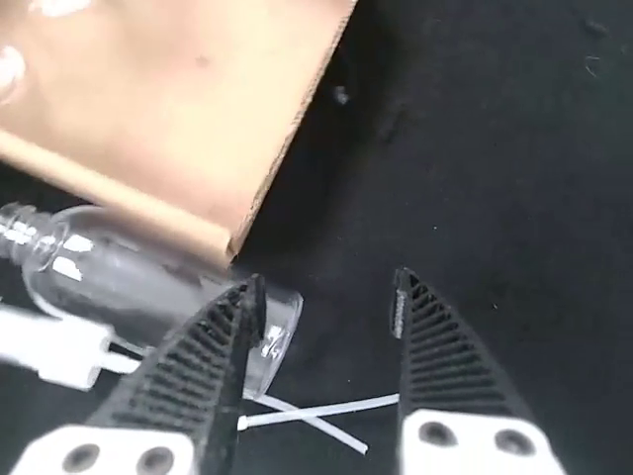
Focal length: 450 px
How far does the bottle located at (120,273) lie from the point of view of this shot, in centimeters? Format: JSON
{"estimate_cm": 15.6}
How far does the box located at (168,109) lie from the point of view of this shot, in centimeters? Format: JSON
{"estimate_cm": 19.3}
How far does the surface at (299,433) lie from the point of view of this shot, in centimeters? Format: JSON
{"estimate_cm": 18.3}
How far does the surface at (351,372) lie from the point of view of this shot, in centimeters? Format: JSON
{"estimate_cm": 18.9}
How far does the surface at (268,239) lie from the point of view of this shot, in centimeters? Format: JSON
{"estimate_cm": 19.4}
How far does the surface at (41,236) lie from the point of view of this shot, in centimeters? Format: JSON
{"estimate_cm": 15.6}
